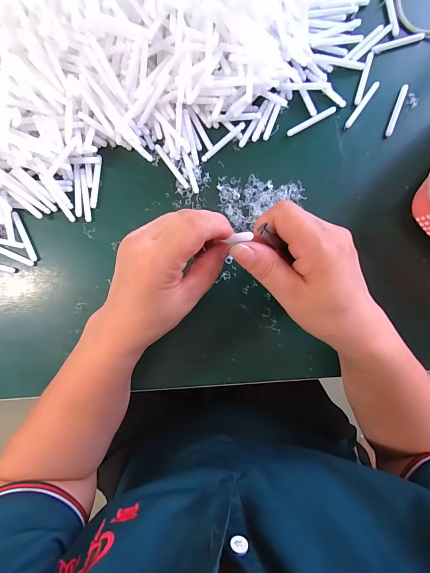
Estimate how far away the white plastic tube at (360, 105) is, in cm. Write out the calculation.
Opposite edges: (379, 81), (344, 129)
Actual span ≈ 6.5 cm
Span in pixels = √((379 − 344)² + (129 − 81)²) = 59 px
Focal length ≈ 290 px
Depth = focal length × actual span / span in pixels = 290 × 6.5 / 59 = 31.9 cm
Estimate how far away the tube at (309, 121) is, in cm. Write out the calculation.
Opposite edges: (286, 135), (336, 108)
Actual span ≈ 6.3 cm
Span in pixels = √((336 − 286)² + (135 − 108)²) = 57 px
Depth = focal length × actual span / span in pixels = 290 × 6.3 / 57 = 32.1 cm
